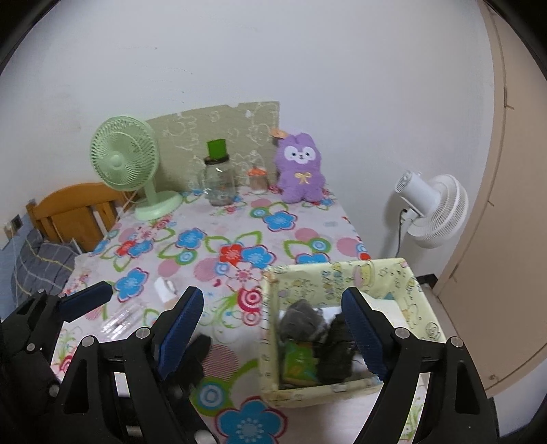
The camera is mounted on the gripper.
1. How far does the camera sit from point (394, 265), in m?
0.251 metres
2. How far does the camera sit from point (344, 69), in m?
0.480 metres
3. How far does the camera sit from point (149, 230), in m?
0.508 metres
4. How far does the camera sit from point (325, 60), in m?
0.467 metres
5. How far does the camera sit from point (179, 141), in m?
0.602 metres
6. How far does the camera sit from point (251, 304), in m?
0.323 metres
